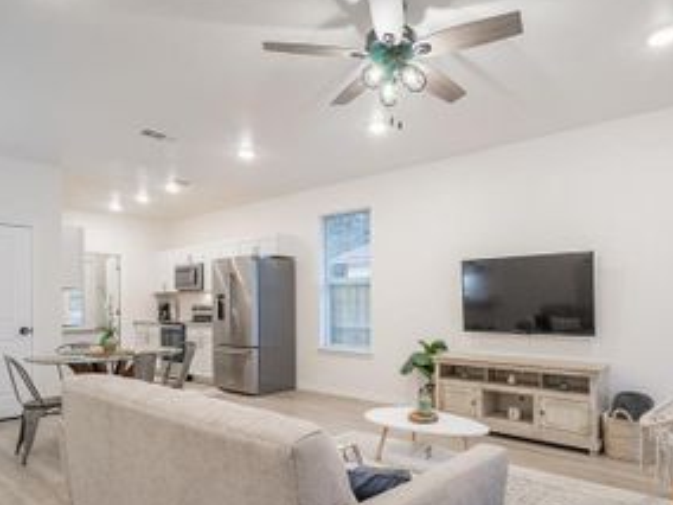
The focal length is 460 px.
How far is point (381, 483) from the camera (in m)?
1.571
